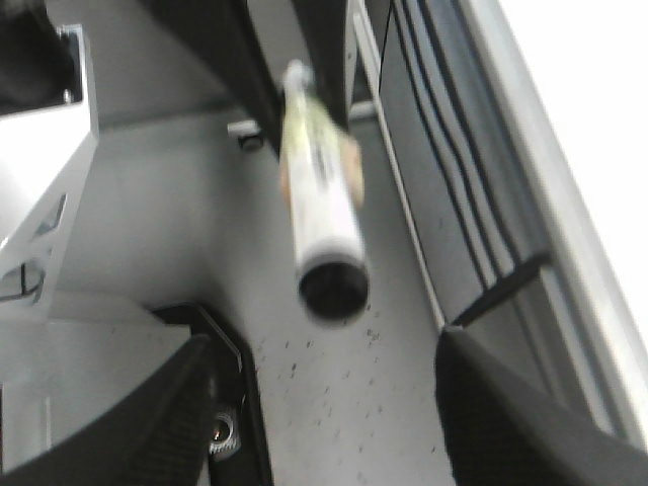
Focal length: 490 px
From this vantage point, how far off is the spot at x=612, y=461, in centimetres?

About 7 cm

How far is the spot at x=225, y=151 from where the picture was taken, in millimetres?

About 1246 mm

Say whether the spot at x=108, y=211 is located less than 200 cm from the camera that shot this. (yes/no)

Yes

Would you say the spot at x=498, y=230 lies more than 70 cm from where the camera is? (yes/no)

No

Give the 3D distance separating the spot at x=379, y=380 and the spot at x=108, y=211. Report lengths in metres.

About 0.74 m

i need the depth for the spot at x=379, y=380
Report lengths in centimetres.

About 105 cm

